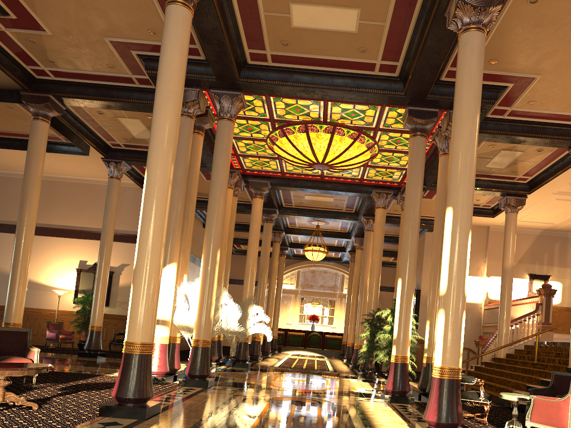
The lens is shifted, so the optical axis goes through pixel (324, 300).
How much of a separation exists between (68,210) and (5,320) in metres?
9.13

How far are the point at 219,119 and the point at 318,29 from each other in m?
2.77

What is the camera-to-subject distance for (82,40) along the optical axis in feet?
29.1

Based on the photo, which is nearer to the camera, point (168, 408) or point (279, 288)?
point (168, 408)

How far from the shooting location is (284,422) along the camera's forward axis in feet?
21.2

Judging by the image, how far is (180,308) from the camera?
9.93m

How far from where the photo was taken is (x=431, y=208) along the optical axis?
18.1 m

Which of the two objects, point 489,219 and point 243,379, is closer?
point 243,379

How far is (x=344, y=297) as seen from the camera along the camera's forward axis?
103ft

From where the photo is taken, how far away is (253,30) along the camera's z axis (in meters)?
8.17

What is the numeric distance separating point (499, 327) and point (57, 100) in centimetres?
1311

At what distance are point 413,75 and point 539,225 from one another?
13331mm

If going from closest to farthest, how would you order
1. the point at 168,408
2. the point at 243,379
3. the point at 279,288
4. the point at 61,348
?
the point at 168,408, the point at 243,379, the point at 61,348, the point at 279,288

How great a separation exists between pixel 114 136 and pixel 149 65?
15.9 feet

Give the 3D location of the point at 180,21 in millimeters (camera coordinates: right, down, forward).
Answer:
(-1923, -3645, 6332)

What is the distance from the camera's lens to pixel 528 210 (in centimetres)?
1777

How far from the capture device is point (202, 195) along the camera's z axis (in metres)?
18.8

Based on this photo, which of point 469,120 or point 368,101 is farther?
point 368,101

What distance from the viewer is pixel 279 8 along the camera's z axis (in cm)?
755

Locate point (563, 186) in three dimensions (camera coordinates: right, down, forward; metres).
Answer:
(7.32, -3.49, 14.90)

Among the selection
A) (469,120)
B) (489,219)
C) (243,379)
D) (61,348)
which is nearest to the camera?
(469,120)

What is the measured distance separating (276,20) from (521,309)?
41.1ft

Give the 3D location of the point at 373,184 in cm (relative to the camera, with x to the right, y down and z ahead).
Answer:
(155, -375, 1562)
